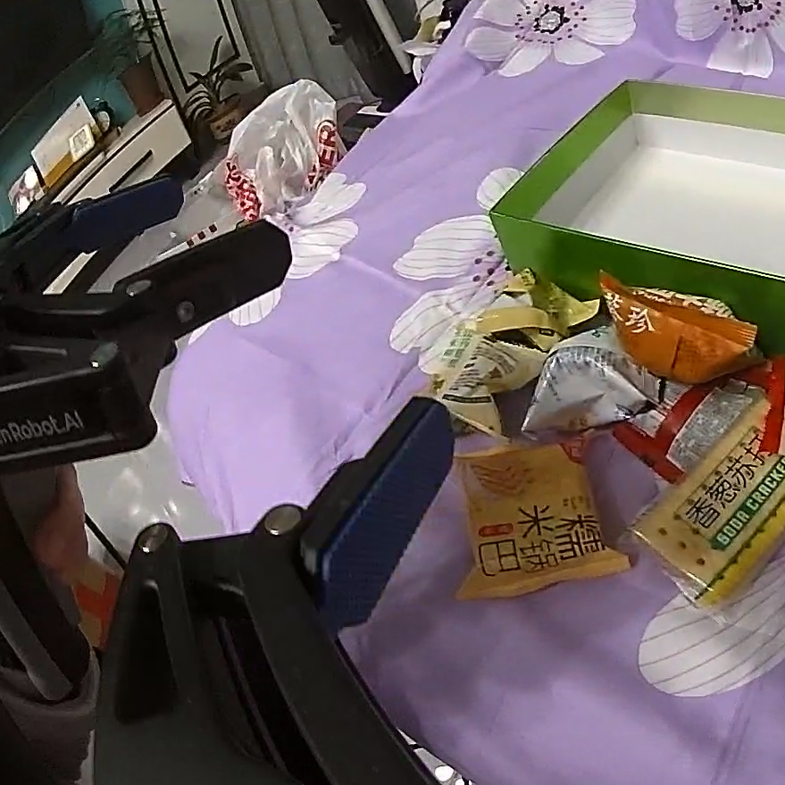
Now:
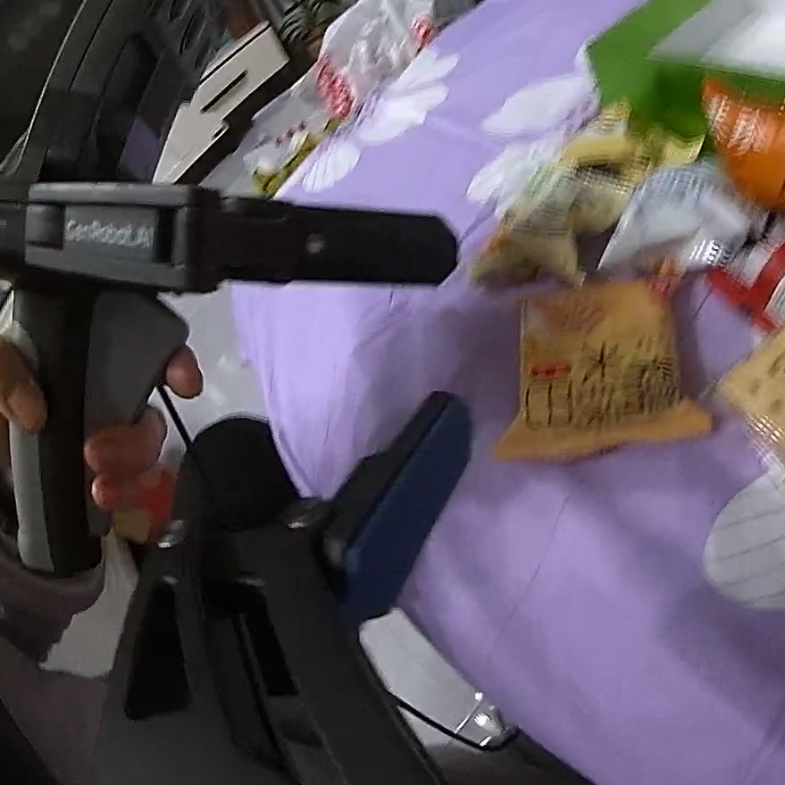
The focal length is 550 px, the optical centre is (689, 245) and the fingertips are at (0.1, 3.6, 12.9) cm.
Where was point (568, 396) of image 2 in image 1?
[513, 549]
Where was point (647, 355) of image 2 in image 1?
[573, 513]
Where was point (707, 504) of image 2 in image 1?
[635, 622]
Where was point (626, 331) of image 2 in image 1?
[553, 491]
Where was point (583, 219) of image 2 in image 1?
[502, 382]
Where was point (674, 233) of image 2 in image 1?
[583, 399]
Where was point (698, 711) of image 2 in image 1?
[648, 776]
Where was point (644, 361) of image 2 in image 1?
[571, 518]
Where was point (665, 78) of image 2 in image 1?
[562, 240]
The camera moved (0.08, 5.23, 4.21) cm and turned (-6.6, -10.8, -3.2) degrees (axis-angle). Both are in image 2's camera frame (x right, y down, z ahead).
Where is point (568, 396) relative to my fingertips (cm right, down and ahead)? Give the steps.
Same point in image 1: (513, 549)
Lens distortion: too large to triangulate
Depth ≈ 19.5 cm
Right of the camera ≈ -4.5 cm
Down from the camera ≈ 5.6 cm
Offset = (right, down, depth) - fingertips = (-4.5, 5.6, 19.5) - (0.1, 3.6, 12.9) = (-4.6, 2.0, 6.6) cm
Between the fingers? no
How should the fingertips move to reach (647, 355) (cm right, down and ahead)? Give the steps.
Same point in image 1: (573, 513)
Lens distortion: too large to triangulate
Depth ≈ 20.6 cm
Right of the camera = (x - centre x) × depth / focal length = (647 - 689) × 20.6 / 550 = -1.6 cm
Down from the camera = (y - centre y) × depth / focal length = (355 - 245) × 20.6 / 550 = 4.1 cm
Offset = (right, down, depth) - fingertips = (-1.6, 4.1, 20.6) - (0.1, 3.6, 12.9) = (-1.7, 0.5, 7.7) cm
Between the fingers? no
